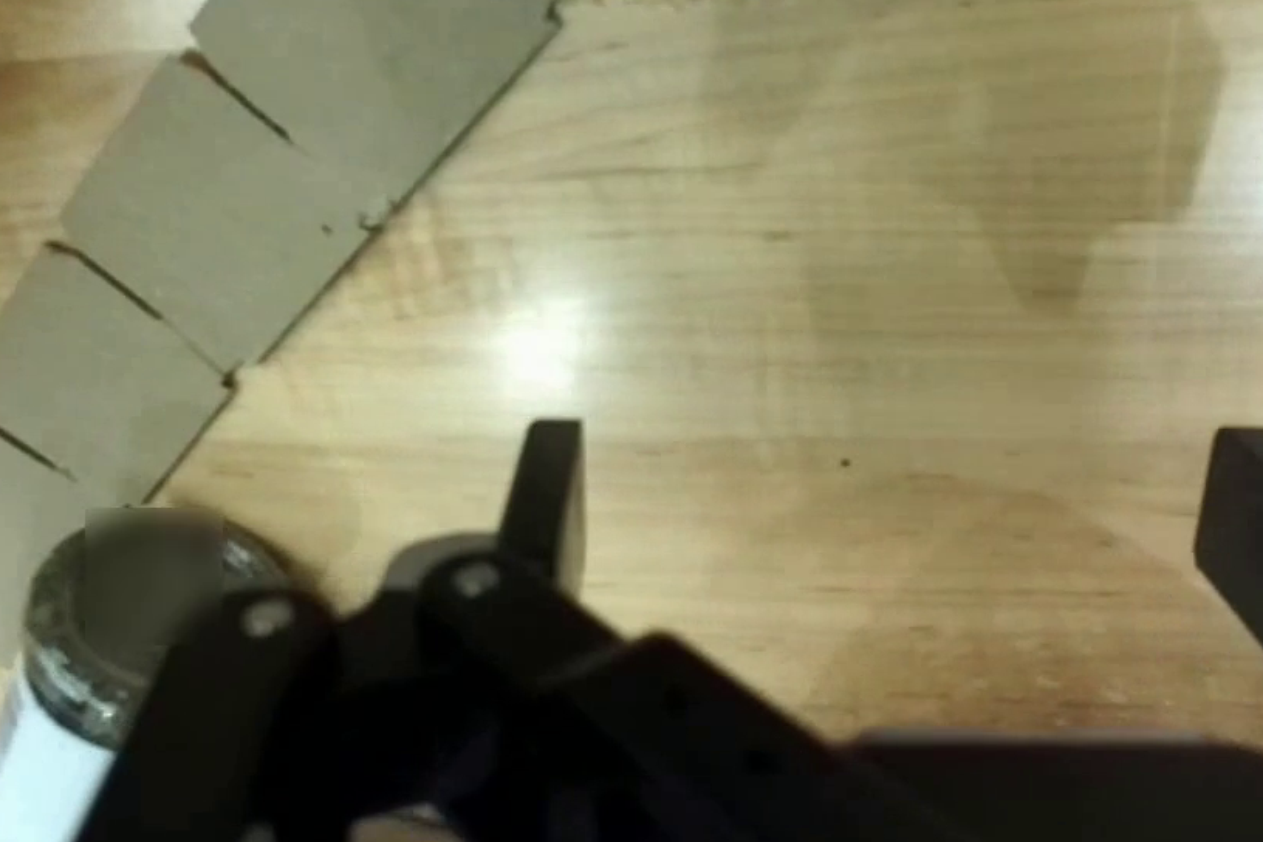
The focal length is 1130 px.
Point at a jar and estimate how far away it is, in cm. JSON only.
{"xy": [160, 561], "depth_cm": 22.4}
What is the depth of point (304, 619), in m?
0.105
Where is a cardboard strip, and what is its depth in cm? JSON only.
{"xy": [90, 383], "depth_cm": 22.8}
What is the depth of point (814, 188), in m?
0.189
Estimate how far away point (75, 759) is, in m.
0.207
